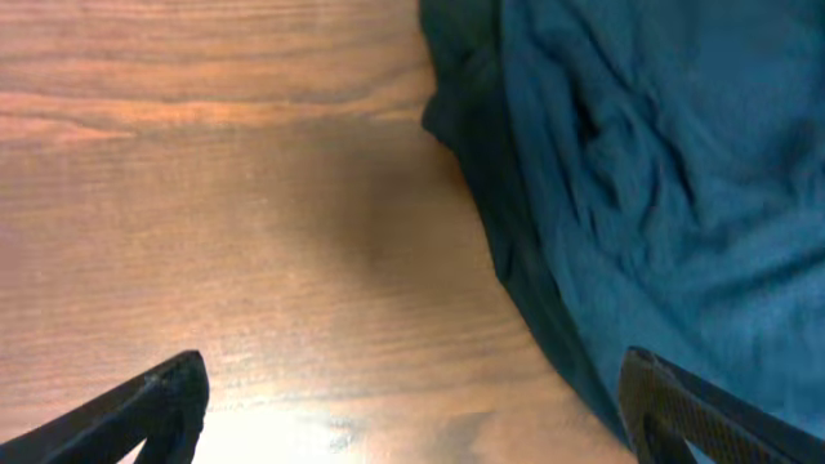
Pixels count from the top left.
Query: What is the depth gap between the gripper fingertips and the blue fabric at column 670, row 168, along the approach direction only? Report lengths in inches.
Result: 6.6 in
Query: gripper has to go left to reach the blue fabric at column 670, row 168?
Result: No
